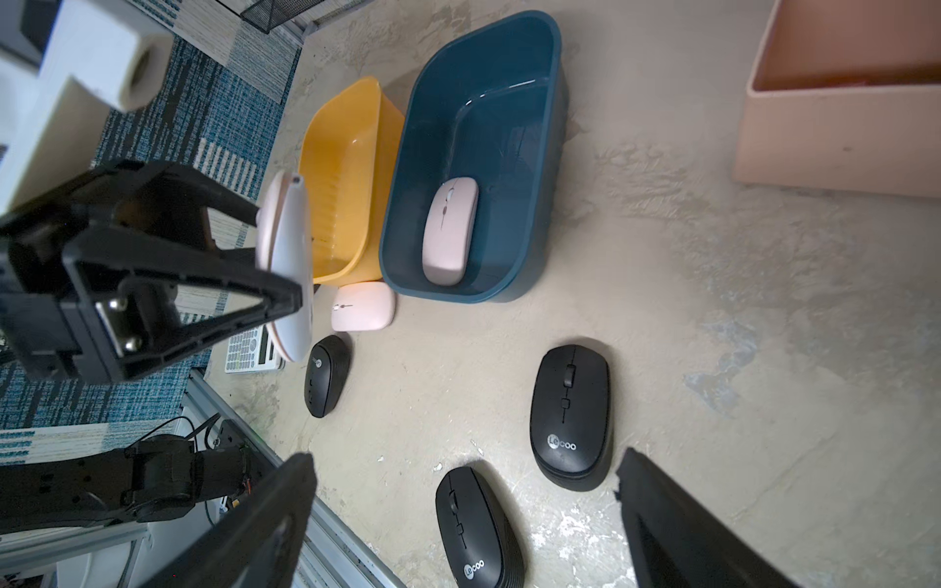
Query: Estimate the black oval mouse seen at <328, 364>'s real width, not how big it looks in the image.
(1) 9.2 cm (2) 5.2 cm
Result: 2
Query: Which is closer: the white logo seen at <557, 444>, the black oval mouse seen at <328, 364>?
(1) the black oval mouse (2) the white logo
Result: 2
